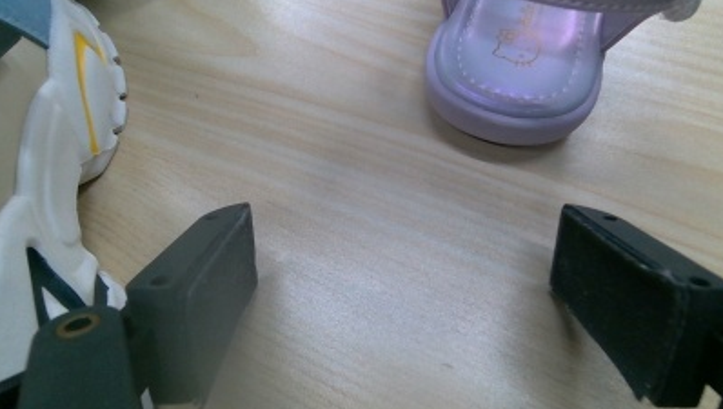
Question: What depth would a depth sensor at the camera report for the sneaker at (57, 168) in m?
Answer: around 0.10 m

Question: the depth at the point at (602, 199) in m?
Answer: around 0.12 m

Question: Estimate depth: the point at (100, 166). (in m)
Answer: around 0.12 m

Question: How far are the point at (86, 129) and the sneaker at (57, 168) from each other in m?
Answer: around 0.02 m

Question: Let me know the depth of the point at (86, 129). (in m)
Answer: around 0.11 m

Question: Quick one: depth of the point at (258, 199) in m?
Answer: around 0.12 m

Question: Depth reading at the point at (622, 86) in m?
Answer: around 0.14 m

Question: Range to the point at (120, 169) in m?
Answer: around 0.12 m

